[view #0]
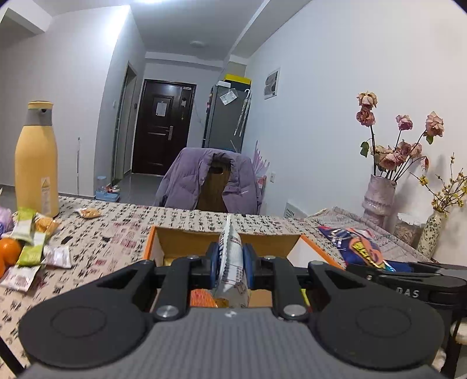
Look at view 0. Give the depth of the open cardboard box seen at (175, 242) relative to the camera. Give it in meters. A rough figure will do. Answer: 0.4 m
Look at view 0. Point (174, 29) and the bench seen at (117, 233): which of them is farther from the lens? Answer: point (174, 29)
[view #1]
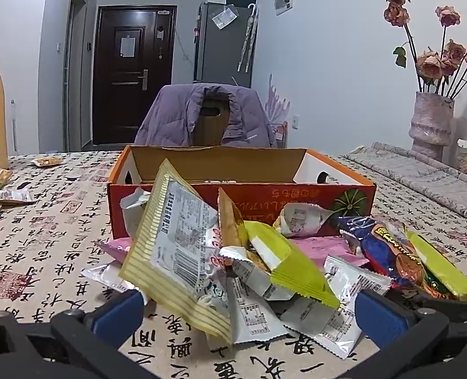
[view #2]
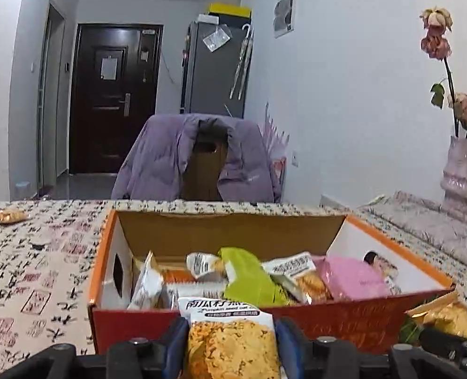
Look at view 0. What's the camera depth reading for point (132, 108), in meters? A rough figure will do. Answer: 3.8 m
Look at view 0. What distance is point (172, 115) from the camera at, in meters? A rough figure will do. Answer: 4.4 m
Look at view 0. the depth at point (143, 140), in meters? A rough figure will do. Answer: 4.4 m
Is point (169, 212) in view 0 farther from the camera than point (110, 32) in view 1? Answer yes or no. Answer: no
